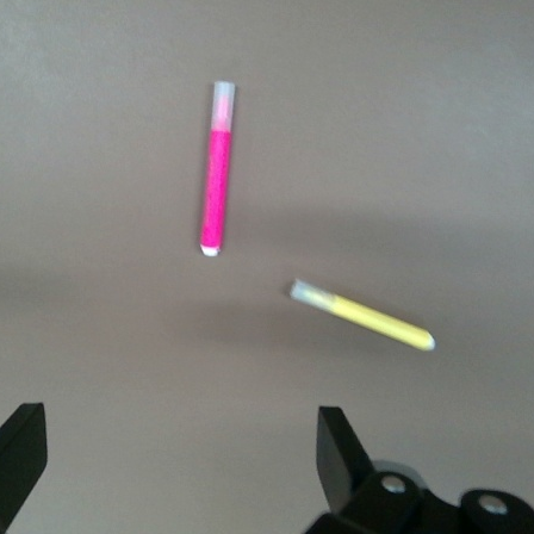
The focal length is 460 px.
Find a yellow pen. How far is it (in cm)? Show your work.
Pixel: (303, 292)
Opposite edges: (291, 287), (434, 344)
Apparent size = √((434 - 291)² + (344 - 287)²) = 154 px
Physical size ≈ 13.8 cm
Depth = focal length × physical size / apparent size = 460 × 13.8 / 154 = 41.2 cm
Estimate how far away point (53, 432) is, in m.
0.424
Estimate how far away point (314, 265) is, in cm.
38.8
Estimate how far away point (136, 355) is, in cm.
40.6
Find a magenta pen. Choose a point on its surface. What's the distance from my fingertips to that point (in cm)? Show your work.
Where the fingertips would meet: pixel (187, 417), depth ≈ 16.4 cm
Magenta pen: pixel (212, 223), depth ≈ 37.1 cm
Forward = object depth - fingertip depth = 37.1 - 16.4 = 20.7 cm
Right of the fingertips ≈ 0.7 cm
Down from the fingertips ≈ -8.1 cm
Total distance = √(forward² + right² + down²) = √(20.7² + 0.7² + (-8.1)²) = 22.2 cm
